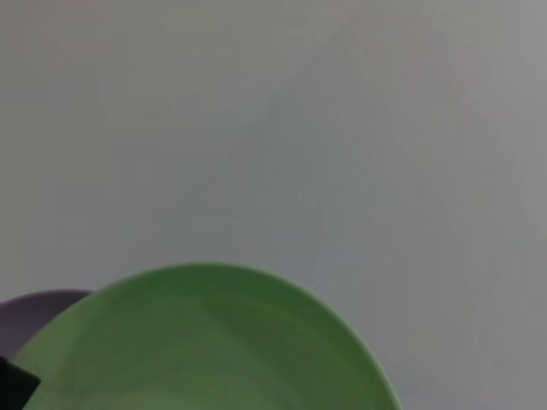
the depth at pixel x=150, y=240 in mm? No need to be exact. Answer in JSON.
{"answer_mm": 576}
How far off is pixel x=16, y=78 from pixel x=3, y=289 in mm? No need to be exact. Answer in JSON.
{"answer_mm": 255}
is the camera less than 300 mm away from pixel x=433, y=297
Answer in JSON.
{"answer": false}
Does pixel x=494, y=143 fall at a range of less than 1100 mm from the camera? Answer in JSON.
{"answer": true}
dist pixel x=341, y=272 to pixel x=502, y=190 in mm? No need to be exact. Answer in JSON.
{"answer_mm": 199}
Tell me the distance between the camera and pixel x=502, y=190. Use mm. No need to be exact. Answer in JSON.
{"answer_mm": 572}
Tell me how far into the scene pixel x=341, y=272 sits, measured from the camera. Use mm. No need to be exact. Answer in JSON.
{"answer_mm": 555}
